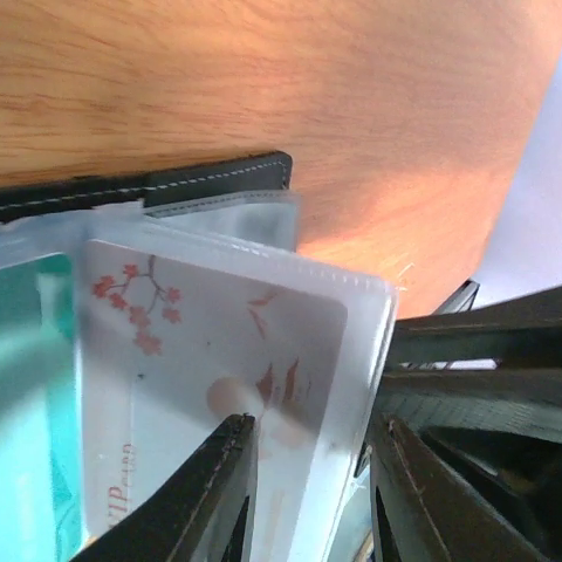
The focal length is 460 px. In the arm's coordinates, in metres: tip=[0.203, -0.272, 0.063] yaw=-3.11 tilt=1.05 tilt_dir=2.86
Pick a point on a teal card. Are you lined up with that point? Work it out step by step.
Teal card: at (8, 403)
Spot straight below the gripper: (314, 439)
Error right in the picture: about -0.031 m
Error up in the picture: about 0.017 m
Picture right, in the arm's axes = (cos(yaw), sin(yaw)) = (cos(-3.11), sin(-3.11)) = (-1.000, -0.032)
Picture up, in the arm's axes = (-sin(yaw), cos(yaw)) = (0.032, -1.000)
Move = error right * picture right + error up * picture up = -0.031 * (-1.000, -0.032) + 0.017 * (0.032, -1.000) = (0.032, -0.016) m
New position = tip + move = (0.203, -0.272) + (0.032, -0.016) = (0.235, -0.288) m
Length of the move = sqrt(0.032^2 + (-0.016)^2) = 0.036 m
Lined up (within 0.02 m)? 0.036 >= 0.02, so no
